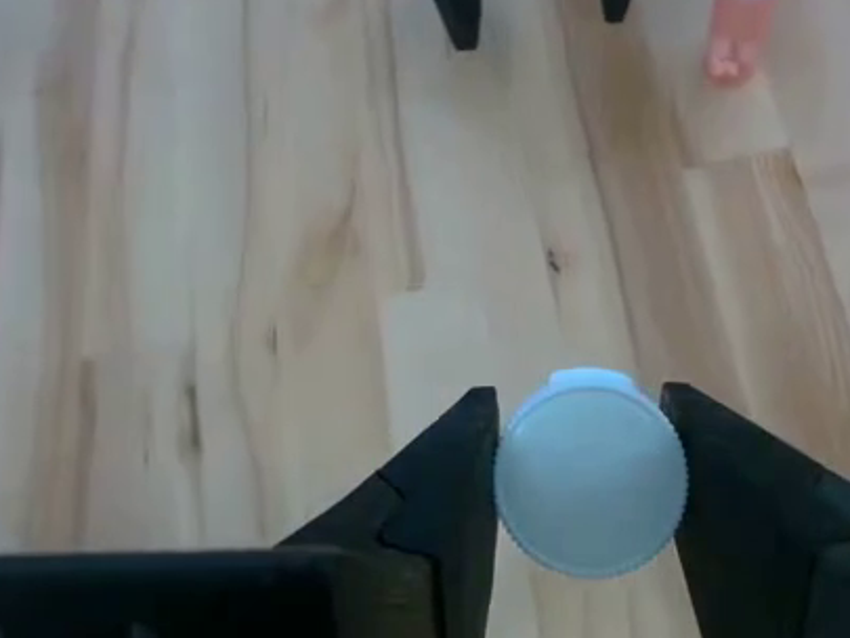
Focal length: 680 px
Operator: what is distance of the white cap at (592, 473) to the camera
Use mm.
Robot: It's roughly 91 mm from the lens.
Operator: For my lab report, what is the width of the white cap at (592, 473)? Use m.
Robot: Around 0.027 m across.
